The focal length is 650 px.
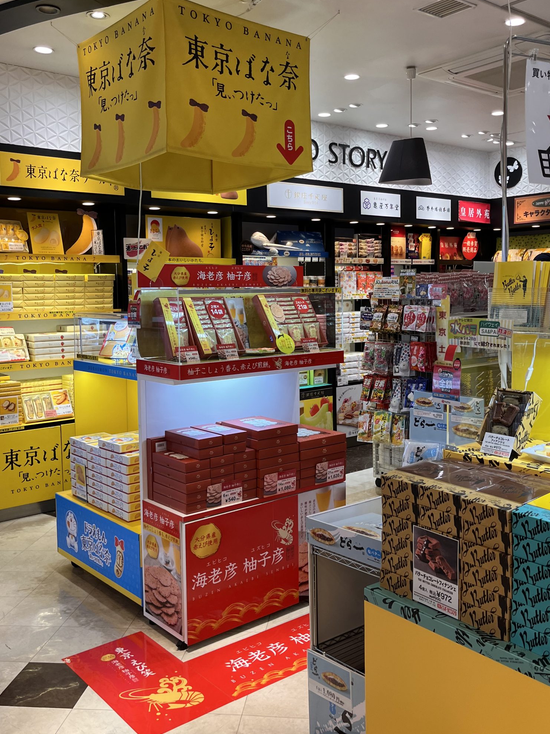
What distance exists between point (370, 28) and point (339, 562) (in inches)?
163

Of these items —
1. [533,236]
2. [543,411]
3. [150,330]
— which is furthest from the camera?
[533,236]

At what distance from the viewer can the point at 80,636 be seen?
354 centimetres

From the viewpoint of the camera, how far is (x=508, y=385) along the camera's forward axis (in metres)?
2.27

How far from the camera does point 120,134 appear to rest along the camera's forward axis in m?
3.32

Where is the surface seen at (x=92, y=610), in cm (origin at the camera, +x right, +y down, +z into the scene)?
(-105, 141, 383)

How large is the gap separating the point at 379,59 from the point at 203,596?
452 centimetres

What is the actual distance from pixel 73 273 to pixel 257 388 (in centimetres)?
291

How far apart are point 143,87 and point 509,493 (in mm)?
2545

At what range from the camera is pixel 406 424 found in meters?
5.51

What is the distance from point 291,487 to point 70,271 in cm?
354

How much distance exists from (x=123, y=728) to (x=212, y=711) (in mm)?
372

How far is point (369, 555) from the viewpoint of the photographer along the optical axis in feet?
6.81

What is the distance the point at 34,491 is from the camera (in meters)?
5.63

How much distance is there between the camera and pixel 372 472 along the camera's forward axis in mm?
6542

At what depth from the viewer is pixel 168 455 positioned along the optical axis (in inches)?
135

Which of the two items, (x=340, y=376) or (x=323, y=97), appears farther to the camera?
(x=340, y=376)

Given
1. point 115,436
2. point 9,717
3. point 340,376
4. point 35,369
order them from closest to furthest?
point 9,717 → point 115,436 → point 35,369 → point 340,376

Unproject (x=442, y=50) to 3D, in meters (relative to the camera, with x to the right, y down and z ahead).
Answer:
(1.39, -2.62, 5.25)

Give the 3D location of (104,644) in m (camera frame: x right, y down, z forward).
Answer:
(-0.88, 1.44, 3.44)

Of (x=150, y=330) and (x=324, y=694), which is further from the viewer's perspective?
(x=150, y=330)

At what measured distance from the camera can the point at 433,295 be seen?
16.0 feet
